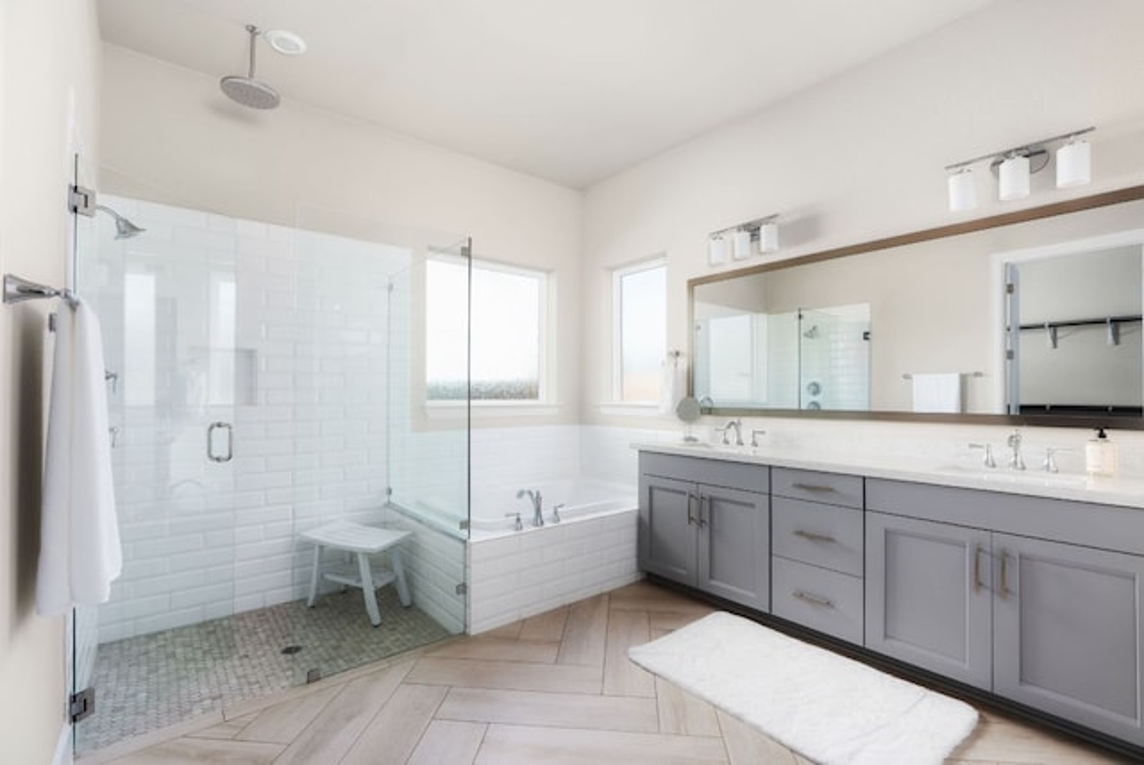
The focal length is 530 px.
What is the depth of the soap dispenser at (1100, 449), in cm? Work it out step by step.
Edge pixels: (1100, 428), (1100, 476)
True size ≈ 17.6 cm
Size in pixels = 476 - 428 = 48 px
Distance from the camera = focal length * true size / size in pixels = 530 * 17.6 / 48 = 194.3 cm
